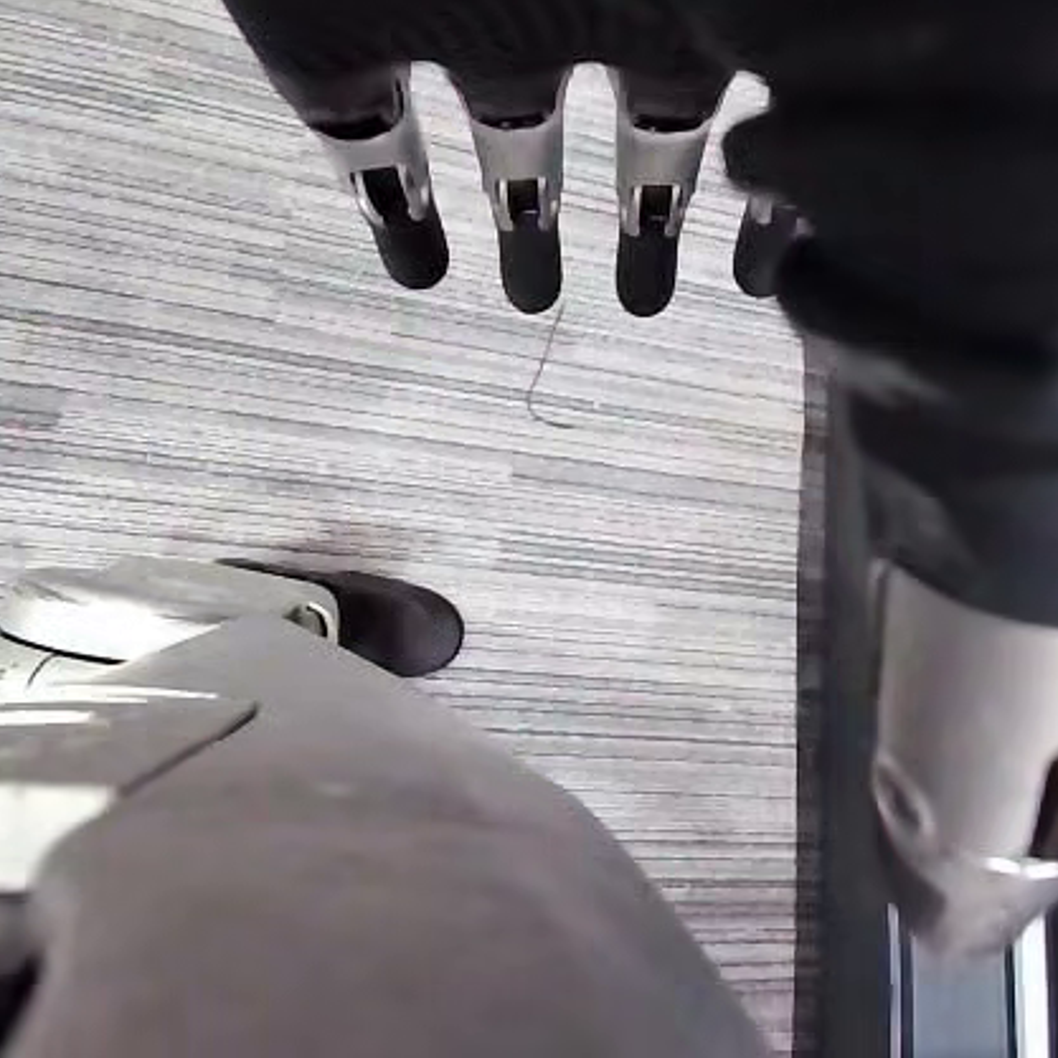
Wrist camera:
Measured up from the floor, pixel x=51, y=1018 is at 51.4 centimeters.
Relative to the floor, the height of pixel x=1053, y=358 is 55.5 centimeters.
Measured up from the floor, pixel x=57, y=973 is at 51.0 centimeters.
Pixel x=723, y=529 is 0.0 centimeters above the floor.
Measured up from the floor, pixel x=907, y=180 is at 55.5 centimeters.
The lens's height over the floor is 59.6 centimeters.
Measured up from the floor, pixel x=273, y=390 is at 0.0 centimeters.
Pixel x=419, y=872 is 49.8 centimeters above the floor.
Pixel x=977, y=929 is 51.0 centimeters above the floor.
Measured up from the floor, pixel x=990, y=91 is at 56.2 centimeters.
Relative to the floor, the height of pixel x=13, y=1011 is 51.1 centimeters.
